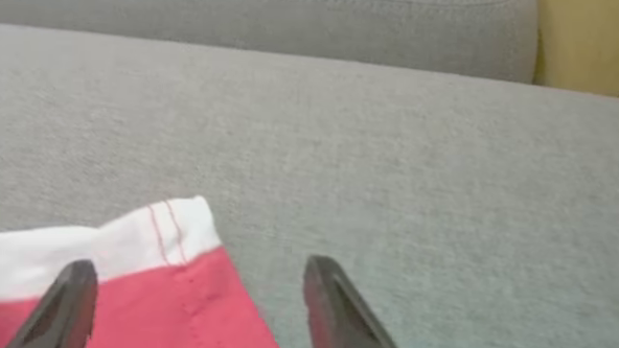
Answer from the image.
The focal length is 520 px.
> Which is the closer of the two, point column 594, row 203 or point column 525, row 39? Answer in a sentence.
Pretty sure it's point column 594, row 203.
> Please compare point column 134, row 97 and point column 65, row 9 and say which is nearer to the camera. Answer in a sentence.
Point column 134, row 97 is the nearer one.
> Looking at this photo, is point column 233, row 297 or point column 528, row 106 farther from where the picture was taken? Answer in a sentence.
I think point column 528, row 106.
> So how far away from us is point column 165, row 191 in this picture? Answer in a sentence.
The depth is 17.0 cm.
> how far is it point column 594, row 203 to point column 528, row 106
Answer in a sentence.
The distance is about 6.4 cm.
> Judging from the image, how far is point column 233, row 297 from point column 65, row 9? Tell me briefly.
About 35.3 cm, straight-line.
